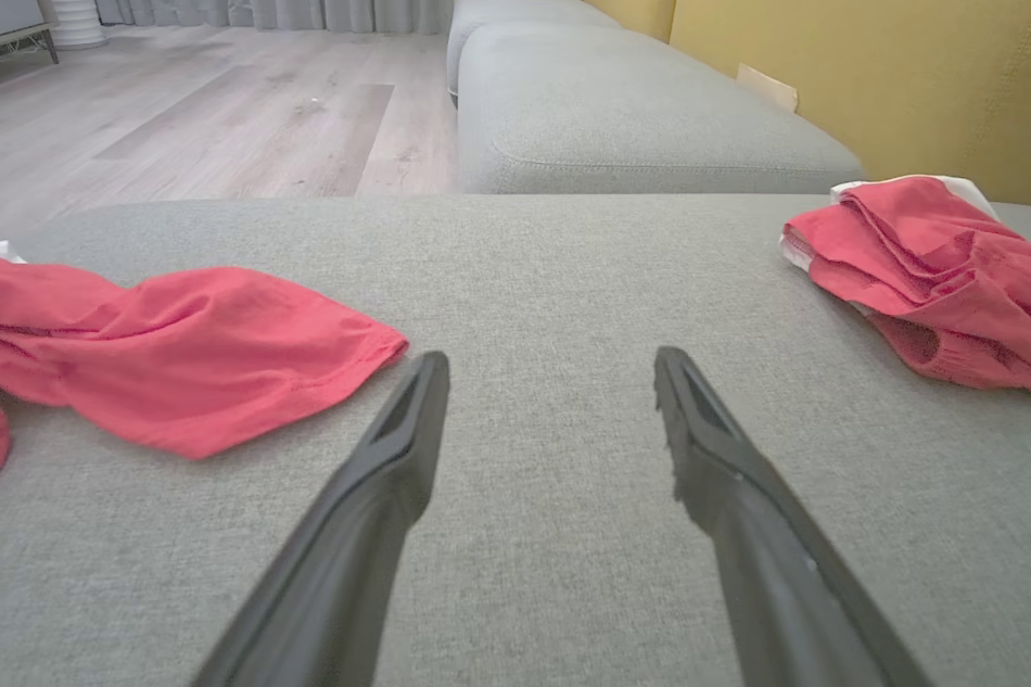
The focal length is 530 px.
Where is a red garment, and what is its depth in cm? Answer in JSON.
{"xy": [995, 321], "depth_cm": 24.0}
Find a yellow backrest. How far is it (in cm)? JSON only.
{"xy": [980, 34], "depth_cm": 62.0}
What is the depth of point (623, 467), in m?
0.22
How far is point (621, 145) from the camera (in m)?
0.67
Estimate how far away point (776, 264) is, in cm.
35.6
